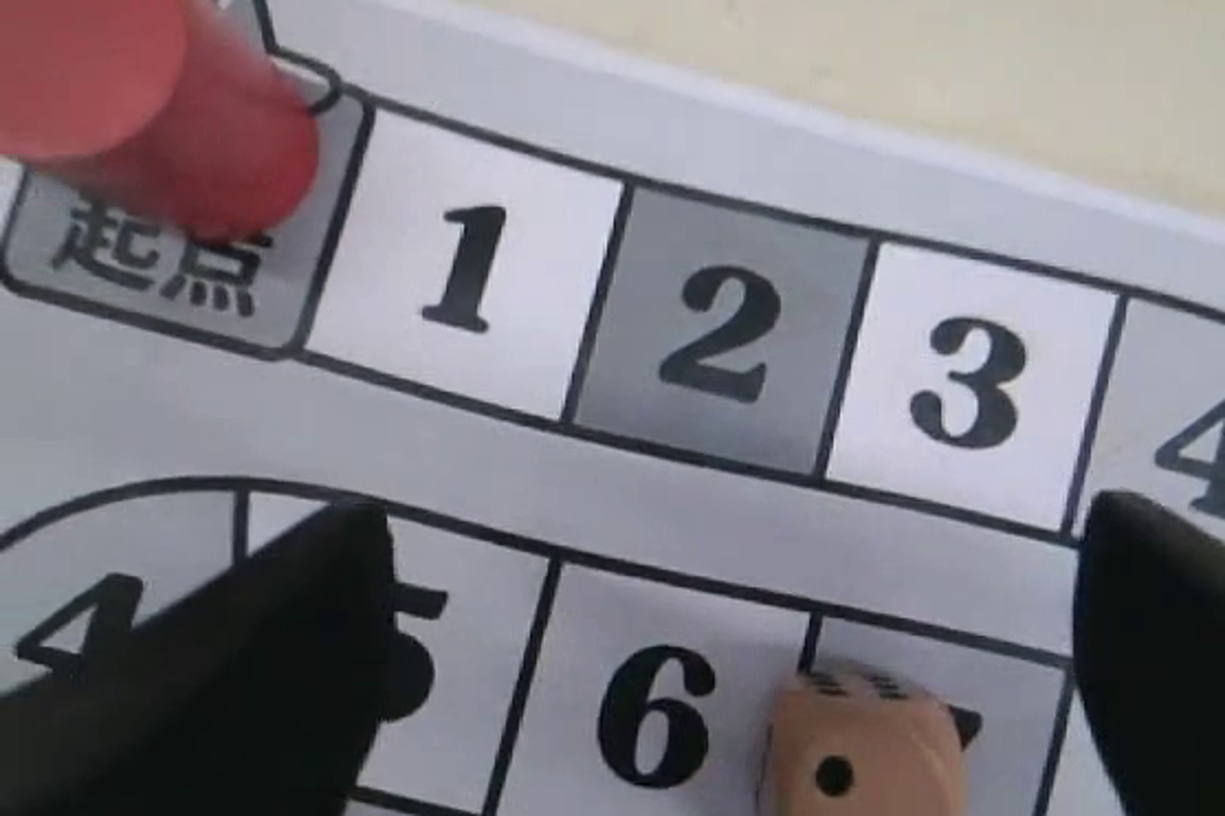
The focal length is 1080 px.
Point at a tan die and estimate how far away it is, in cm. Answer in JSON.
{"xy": [863, 792], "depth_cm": 16.2}
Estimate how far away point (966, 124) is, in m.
0.200
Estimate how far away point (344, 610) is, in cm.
10.6
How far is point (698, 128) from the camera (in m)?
0.197
